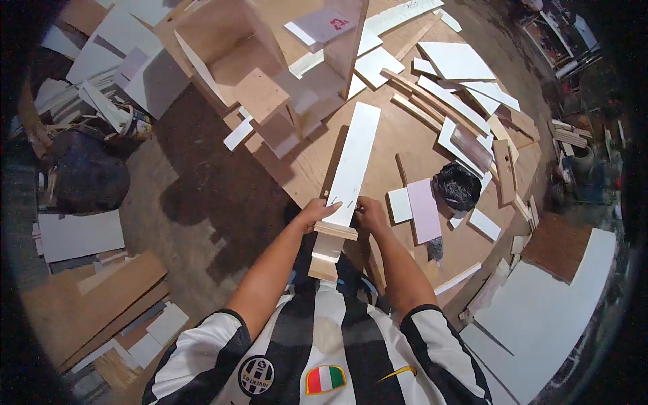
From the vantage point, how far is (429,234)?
673mm

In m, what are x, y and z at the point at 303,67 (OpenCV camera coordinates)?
(-0.066, -0.466, 0.654)

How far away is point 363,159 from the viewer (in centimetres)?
60.4

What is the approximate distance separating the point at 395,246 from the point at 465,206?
40.9cm

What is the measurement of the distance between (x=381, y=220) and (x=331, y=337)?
36.1 centimetres

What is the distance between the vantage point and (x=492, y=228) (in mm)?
655

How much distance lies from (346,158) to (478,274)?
182.1 centimetres

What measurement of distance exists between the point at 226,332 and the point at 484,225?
36.06 inches

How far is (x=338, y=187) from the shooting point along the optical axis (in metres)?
0.606

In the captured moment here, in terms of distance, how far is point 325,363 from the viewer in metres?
0.235

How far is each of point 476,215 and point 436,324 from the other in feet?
1.907

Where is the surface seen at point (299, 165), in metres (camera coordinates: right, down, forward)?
(-0.079, -0.103, 0.716)

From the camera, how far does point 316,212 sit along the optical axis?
22.81 inches

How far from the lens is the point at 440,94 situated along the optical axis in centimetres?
65.7

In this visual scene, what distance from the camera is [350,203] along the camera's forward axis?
1.965 feet

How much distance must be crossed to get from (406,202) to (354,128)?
12.12 inches

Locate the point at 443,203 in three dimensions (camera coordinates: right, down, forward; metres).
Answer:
(0.449, 0.031, 0.669)

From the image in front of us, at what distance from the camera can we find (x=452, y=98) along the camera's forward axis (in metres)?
0.654
